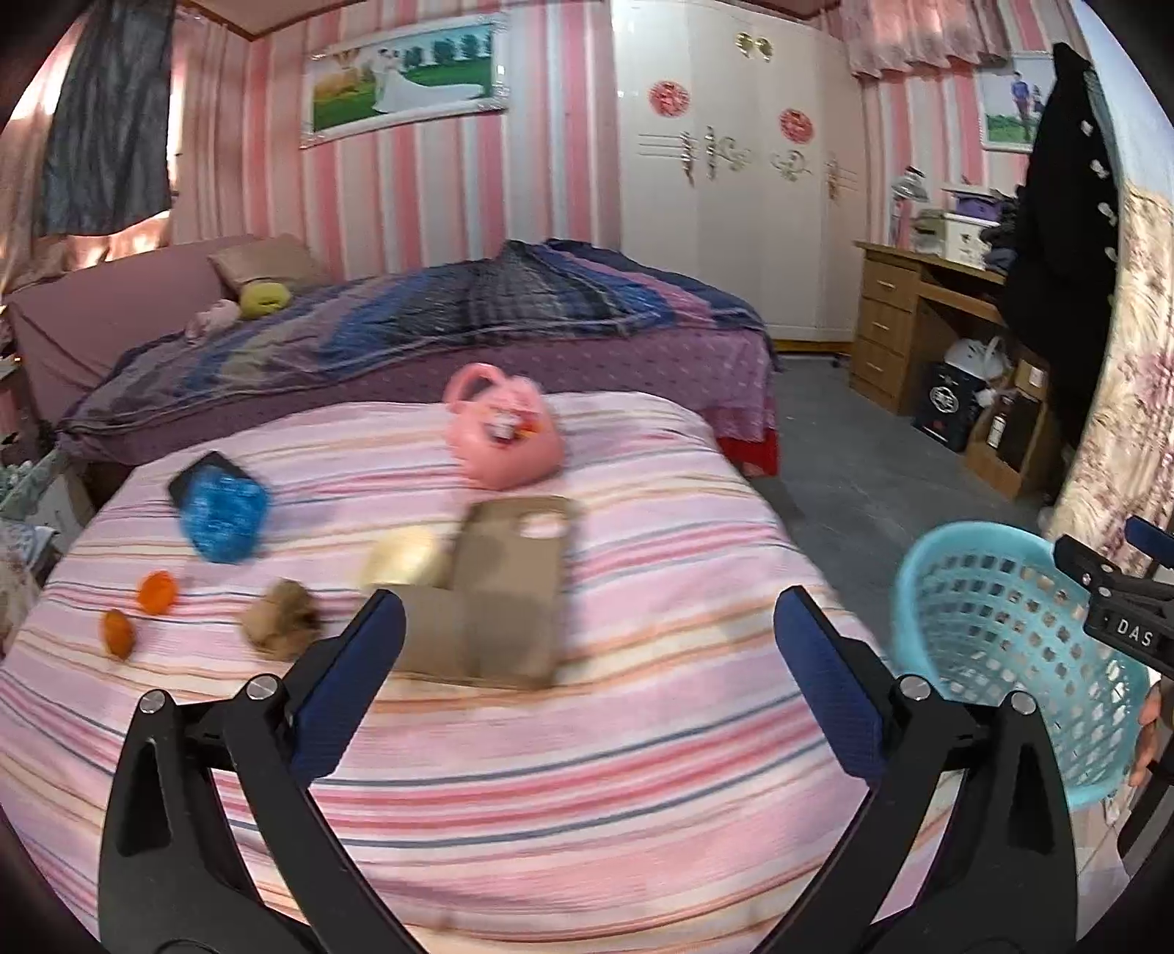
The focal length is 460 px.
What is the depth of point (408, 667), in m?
0.184
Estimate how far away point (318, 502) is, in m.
0.334
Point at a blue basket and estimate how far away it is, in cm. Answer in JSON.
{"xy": [952, 610], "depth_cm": 28.4}
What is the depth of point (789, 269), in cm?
223.3
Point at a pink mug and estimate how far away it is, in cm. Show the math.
Location: (503, 435)
Endpoints: (449, 446), (545, 403)
Size in the image = sqrt((545 - 449)^2 + (446 - 403)^2) = 105 px
Physical size: about 7.9 cm
Distance from the camera = focal length * physical size / size in the image = 460 * 7.9 / 105 = 34.6 cm
